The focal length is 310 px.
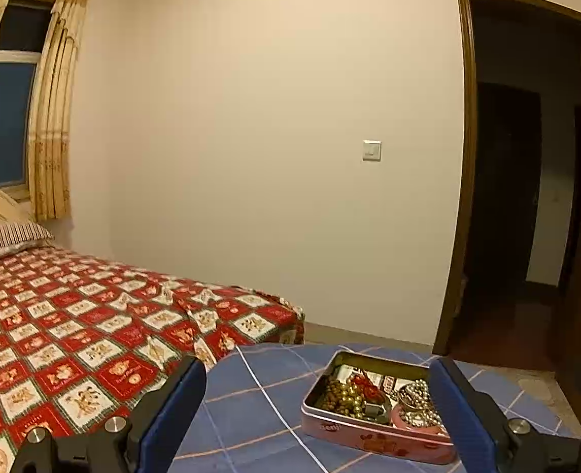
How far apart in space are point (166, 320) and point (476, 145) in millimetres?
1413

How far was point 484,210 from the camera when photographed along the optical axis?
8.375 feet

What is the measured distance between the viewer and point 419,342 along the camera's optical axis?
147.3 centimetres

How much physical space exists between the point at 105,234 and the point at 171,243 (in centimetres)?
75.4

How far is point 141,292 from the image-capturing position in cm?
78.6

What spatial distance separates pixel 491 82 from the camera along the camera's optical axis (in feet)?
7.565

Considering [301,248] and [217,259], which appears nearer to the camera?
[301,248]

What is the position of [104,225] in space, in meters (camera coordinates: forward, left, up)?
(2.200, 1.501, 0.127)

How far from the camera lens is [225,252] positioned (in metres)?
1.816

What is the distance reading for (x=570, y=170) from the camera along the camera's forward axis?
2115 millimetres

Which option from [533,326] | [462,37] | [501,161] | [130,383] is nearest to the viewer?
[130,383]

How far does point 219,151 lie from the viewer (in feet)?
5.664

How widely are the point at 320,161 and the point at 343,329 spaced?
89.5 centimetres

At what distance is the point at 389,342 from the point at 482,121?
2.305m

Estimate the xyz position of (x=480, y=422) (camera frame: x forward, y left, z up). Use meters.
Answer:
(0.065, -0.054, -0.052)

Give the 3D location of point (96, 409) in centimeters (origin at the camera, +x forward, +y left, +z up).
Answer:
(32.7, 28.2, -22.9)

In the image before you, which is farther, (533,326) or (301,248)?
(533,326)

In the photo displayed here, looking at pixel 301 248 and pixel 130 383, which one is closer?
pixel 130 383

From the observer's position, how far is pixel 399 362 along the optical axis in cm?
41.9

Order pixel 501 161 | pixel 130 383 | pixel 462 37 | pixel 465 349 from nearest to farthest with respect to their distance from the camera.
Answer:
1. pixel 130 383
2. pixel 462 37
3. pixel 465 349
4. pixel 501 161

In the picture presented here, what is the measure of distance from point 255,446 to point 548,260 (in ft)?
10.975

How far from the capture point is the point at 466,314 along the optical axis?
2007 mm

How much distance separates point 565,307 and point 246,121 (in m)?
2.126
